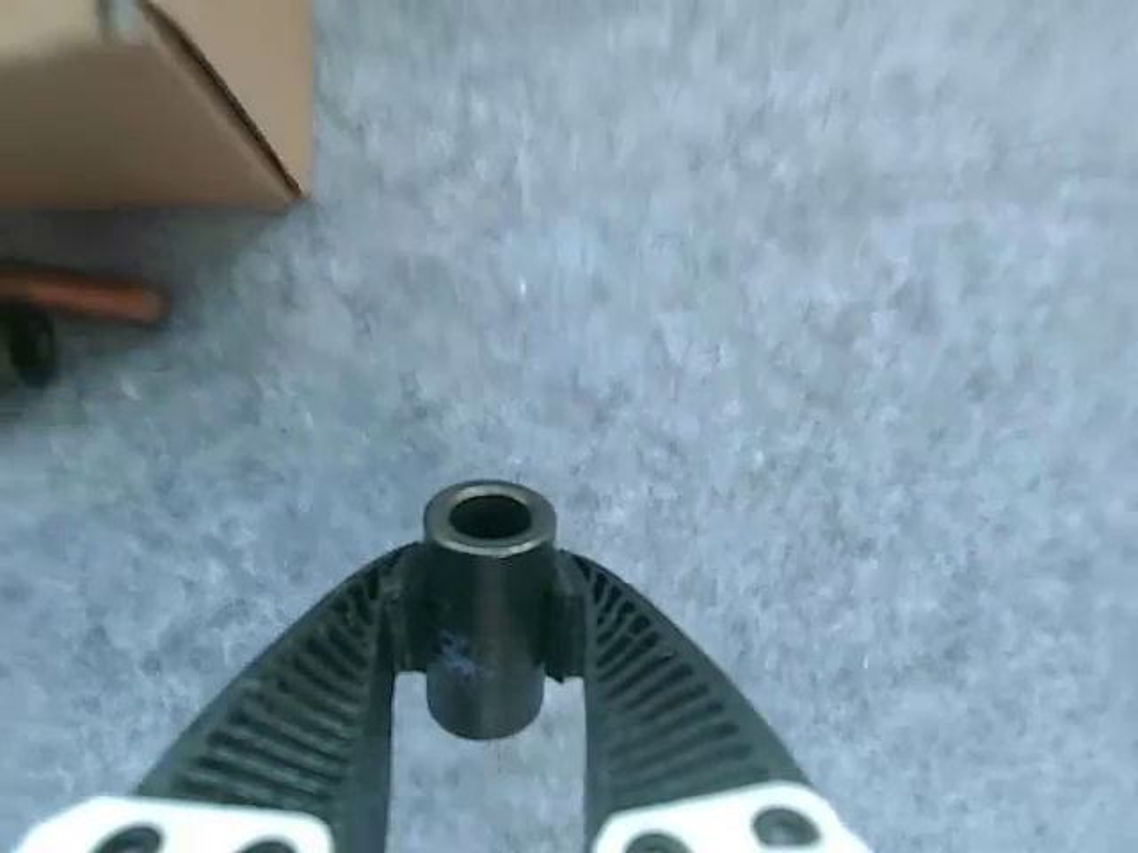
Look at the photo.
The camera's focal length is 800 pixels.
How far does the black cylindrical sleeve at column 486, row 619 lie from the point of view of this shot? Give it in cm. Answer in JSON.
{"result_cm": 10.9}

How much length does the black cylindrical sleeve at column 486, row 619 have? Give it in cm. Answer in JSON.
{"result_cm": 3.8}

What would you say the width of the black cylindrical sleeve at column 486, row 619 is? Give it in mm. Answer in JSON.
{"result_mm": 16}

